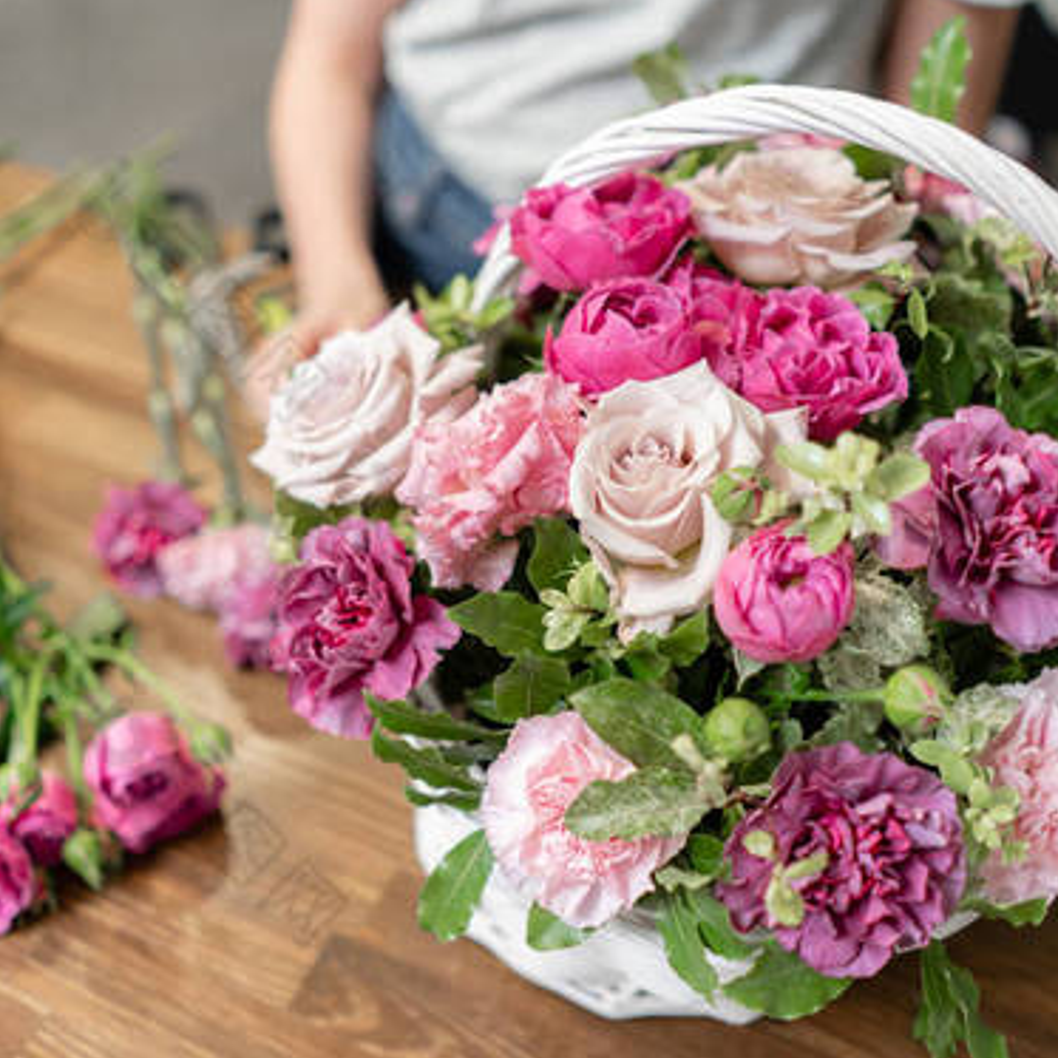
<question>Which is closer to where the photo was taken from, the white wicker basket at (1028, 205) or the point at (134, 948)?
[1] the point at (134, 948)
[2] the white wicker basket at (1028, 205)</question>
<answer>2</answer>
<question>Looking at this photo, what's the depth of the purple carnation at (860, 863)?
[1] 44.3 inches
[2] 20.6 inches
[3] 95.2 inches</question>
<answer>2</answer>
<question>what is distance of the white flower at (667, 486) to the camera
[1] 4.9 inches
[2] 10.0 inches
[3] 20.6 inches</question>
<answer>3</answer>
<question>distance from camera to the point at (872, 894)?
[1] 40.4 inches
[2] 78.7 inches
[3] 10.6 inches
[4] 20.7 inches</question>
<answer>4</answer>
